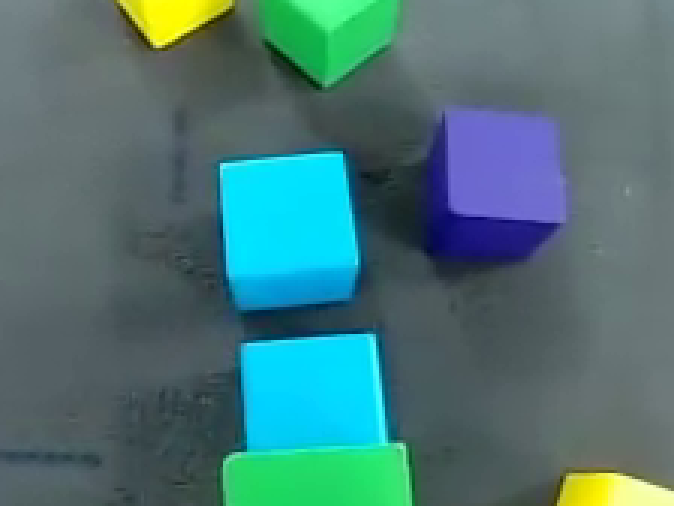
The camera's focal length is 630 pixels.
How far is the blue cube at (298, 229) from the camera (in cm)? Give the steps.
Actual size: about 3.0 cm
Edge pixels: (224, 237), (353, 224)
Size in the image = sqrt((353 - 224)^2 + (237 - 224)^2) = 130 px
Distance from the camera = focal length * actual size / size in the image = 630 * 3.0 / 130 = 14.5 cm
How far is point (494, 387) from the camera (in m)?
0.167
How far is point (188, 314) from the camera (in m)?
0.169
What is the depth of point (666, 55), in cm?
20.4
